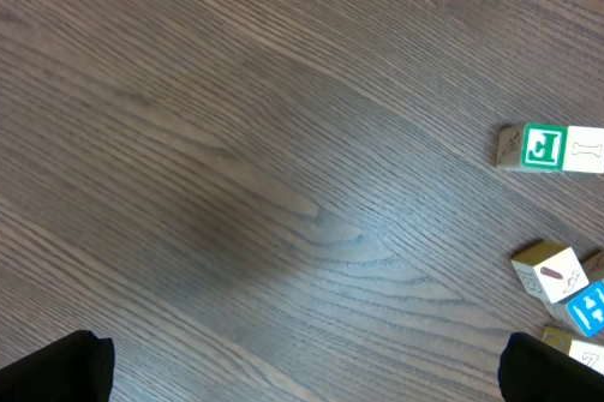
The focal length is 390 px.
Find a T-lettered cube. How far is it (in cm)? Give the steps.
Pixel: (548, 265)
Edges: (536, 245), (563, 298)
Apparent size = sqrt((563 - 536)^2 + (298 - 245)^2) = 59 px
Real size ≈ 4.1 cm
Depth = focal length * real size / apparent size = 390 * 4.1 / 59 = 27.1 cm
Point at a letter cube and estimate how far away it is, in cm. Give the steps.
Pixel: (539, 148)
Edges: (552, 170), (554, 126)
Apparent size = sqrt((554 - 552)^2 + (170 - 126)^2) = 44 px
Real size ≈ 3.0 cm
Depth = focal length * real size / apparent size = 390 * 3.0 / 44 = 26.6 cm
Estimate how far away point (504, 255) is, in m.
0.300
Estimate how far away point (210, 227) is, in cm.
29.4
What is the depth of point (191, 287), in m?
0.296
